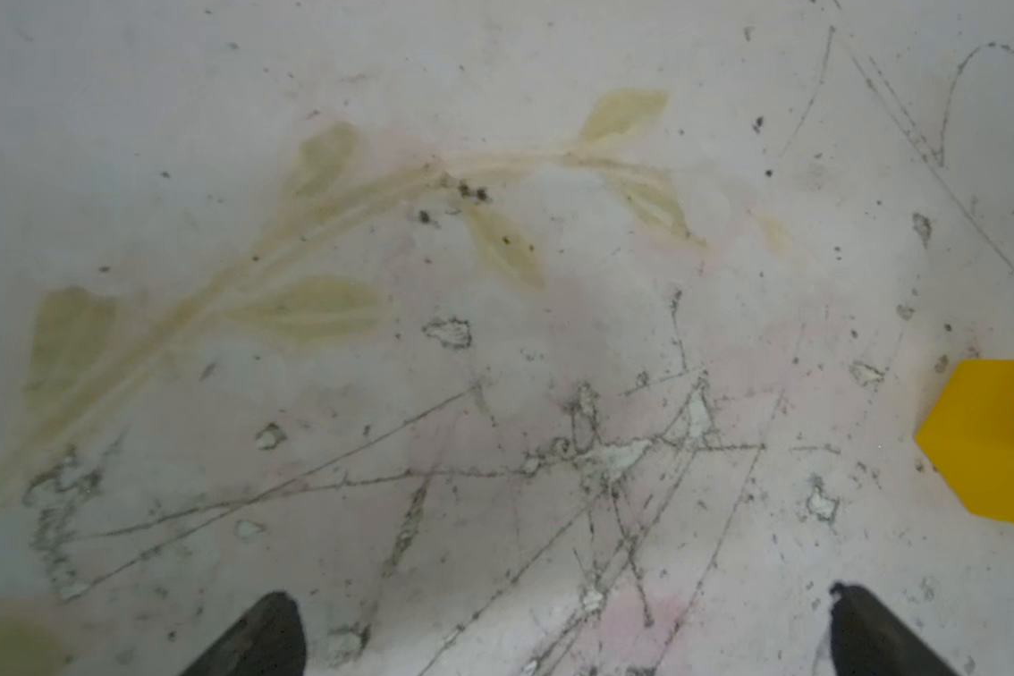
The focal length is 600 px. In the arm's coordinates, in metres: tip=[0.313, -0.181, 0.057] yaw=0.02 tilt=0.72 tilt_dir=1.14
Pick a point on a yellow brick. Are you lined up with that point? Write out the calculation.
Yellow brick: pixel (980, 443)
Spot straight below the gripper: (500, 560)
Offset right in the picture ≈ 0.124 m
Offset up in the picture ≈ 0.021 m
Picture right, in the arm's axes = (cos(yaw), sin(yaw)) = (cos(0.02), sin(0.02)) = (1.000, 0.020)
Picture up, in the arm's axes = (-sin(yaw), cos(yaw)) = (-0.020, 1.000)
Move = offset right × picture right + offset up × picture up = 0.124 × (1.000, 0.020) + 0.021 × (-0.020, 1.000) = (0.124, 0.023) m
New position = tip + move = (0.313, -0.181) + (0.124, 0.023) = (0.437, -0.158) m
Distance to move = √(0.124² + 0.023²) = 0.126 m
Lined up (within 0.02 m)? 0.126 ≥ 0.02, so no
